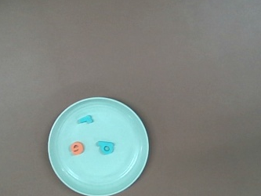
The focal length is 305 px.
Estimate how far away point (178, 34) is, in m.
0.621
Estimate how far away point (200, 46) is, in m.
0.622
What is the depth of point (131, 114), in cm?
60.6
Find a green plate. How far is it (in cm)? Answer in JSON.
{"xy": [104, 178], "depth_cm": 62.2}
